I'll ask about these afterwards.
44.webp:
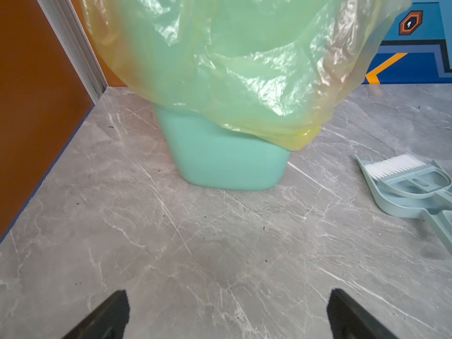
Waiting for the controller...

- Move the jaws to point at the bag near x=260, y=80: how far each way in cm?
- Just 2.6 cm to the right and 8.1 cm up.
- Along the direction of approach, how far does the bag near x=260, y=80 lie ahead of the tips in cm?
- Estimated 11.5 cm.
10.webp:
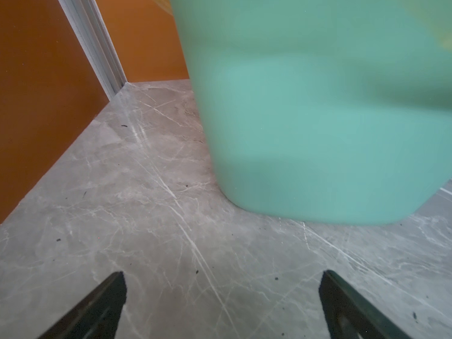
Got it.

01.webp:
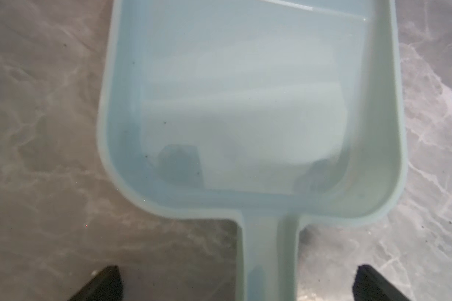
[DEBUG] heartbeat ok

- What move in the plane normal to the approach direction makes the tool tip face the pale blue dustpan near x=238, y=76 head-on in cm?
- I'd say 0.2 cm to the right and 6.0 cm up.
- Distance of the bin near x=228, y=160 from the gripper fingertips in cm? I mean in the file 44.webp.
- Close to 19.6 cm.
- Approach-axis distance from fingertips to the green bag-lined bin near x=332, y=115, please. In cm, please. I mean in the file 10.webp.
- 3.6 cm or so.
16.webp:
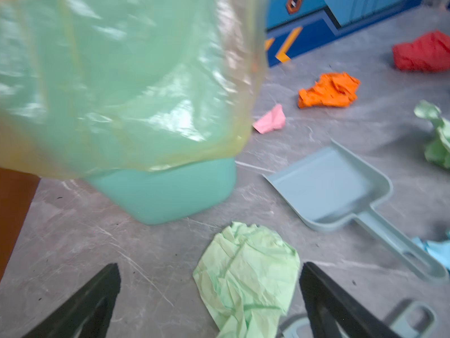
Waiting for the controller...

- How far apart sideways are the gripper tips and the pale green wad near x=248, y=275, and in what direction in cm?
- About 4.5 cm to the right.
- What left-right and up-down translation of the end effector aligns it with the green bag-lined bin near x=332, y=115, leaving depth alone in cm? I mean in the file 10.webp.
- 5.4 cm to the right and 6.4 cm up to line up with the green bag-lined bin near x=332, y=115.
